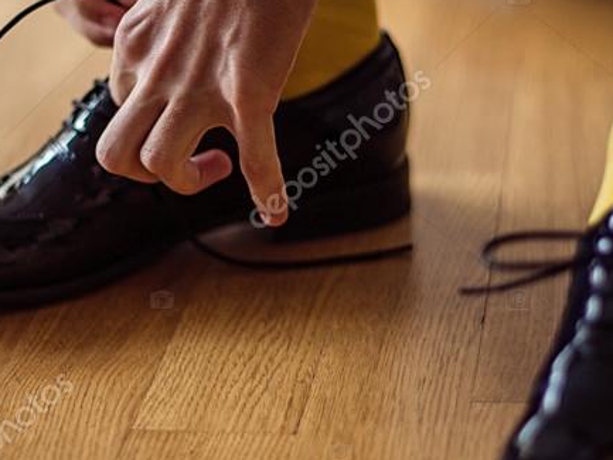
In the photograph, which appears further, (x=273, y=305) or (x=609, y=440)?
(x=273, y=305)

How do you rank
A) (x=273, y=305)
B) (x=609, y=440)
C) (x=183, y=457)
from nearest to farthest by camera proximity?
(x=609, y=440)
(x=183, y=457)
(x=273, y=305)

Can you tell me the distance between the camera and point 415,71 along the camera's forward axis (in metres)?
1.17

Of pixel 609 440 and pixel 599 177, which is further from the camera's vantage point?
pixel 599 177

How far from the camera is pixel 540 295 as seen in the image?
33.6 inches

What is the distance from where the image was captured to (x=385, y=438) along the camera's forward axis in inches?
28.7

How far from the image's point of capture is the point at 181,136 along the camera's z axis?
696mm

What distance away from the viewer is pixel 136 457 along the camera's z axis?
0.72 metres

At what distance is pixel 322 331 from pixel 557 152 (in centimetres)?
29

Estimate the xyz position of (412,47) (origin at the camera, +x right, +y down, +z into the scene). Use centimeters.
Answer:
(9, -15, 121)

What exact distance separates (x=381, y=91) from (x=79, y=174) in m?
0.19

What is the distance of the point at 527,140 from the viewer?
105cm

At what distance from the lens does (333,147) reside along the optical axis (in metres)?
0.88

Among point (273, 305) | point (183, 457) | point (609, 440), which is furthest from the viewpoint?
point (273, 305)

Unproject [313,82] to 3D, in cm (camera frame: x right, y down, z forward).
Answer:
(0, -9, 87)

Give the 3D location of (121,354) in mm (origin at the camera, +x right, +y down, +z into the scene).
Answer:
(-105, 70, 813)

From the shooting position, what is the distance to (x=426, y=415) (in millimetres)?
746

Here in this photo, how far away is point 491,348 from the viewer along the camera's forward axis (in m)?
0.80

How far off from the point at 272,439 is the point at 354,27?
0.90 feet

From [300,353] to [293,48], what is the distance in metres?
0.19

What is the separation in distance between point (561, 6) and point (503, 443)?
63 centimetres

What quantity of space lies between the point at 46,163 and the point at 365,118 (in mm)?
196
